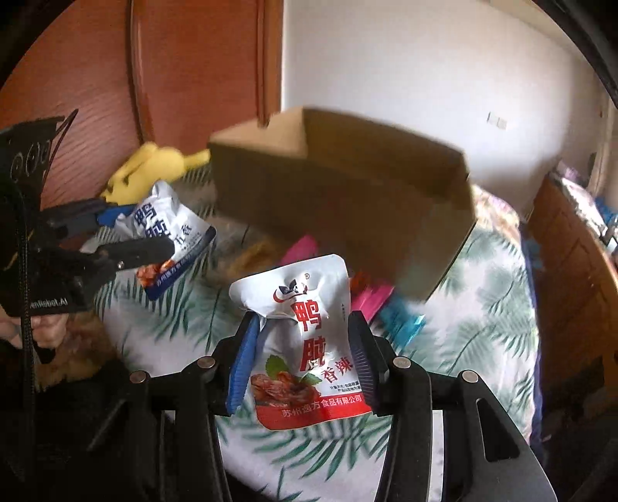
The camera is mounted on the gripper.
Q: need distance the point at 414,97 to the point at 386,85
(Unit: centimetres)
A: 25.0 centimetres.
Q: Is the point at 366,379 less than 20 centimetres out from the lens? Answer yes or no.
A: Yes.
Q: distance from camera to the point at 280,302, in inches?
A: 4.5 inches.
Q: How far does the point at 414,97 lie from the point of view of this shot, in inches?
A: 55.7 inches.
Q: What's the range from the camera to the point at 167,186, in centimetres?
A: 16.1 centimetres.
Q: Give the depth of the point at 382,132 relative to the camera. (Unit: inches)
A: 13.7 inches.
